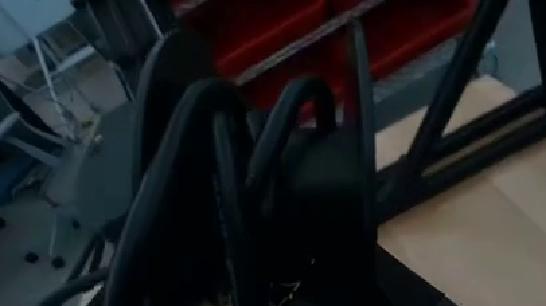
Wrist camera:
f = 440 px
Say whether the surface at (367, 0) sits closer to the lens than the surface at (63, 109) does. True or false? True.
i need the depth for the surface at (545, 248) 379 mm.
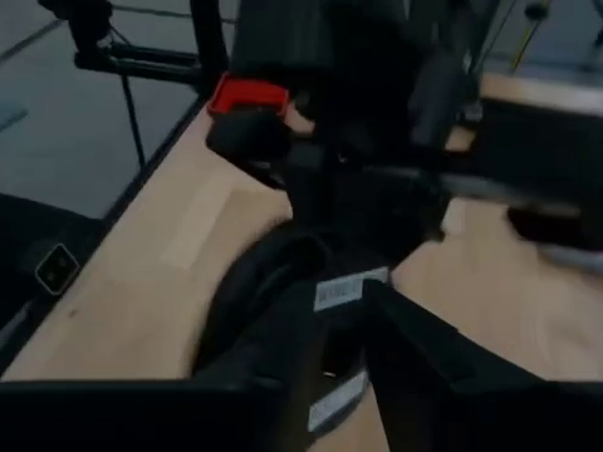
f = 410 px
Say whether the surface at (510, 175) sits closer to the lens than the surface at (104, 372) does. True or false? True.
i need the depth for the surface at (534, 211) 146 mm.
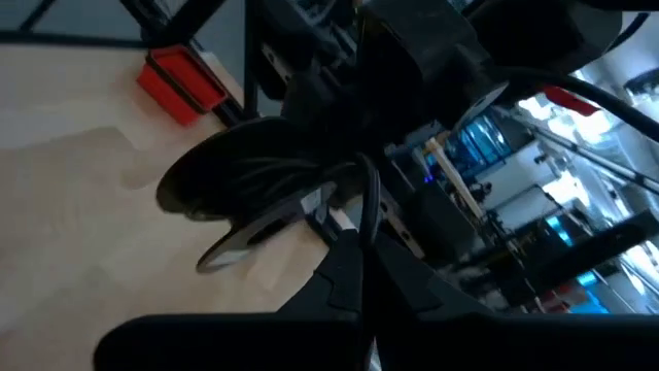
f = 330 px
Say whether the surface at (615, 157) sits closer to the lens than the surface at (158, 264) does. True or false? False.
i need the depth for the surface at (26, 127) 322 mm.
